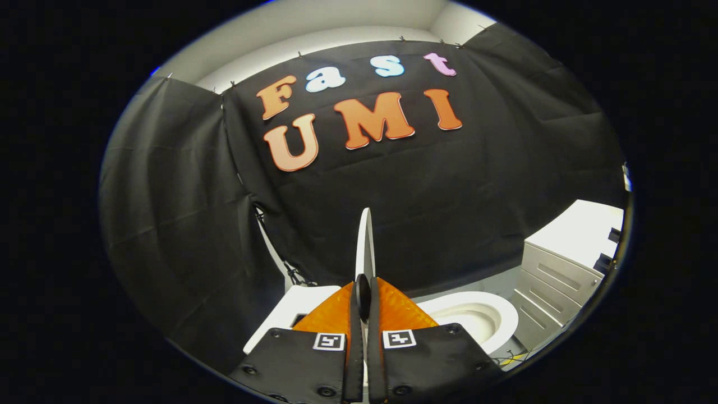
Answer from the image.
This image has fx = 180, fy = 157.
the spot at 232,186 range from camera: 93 centimetres
the spot at 343,102/the spot at 488,240 closer to camera: The spot at 343,102
Euclidean distance the spot at 424,294 to the spot at 232,186: 156 centimetres
the spot at 262,235 distance from lens: 110 centimetres
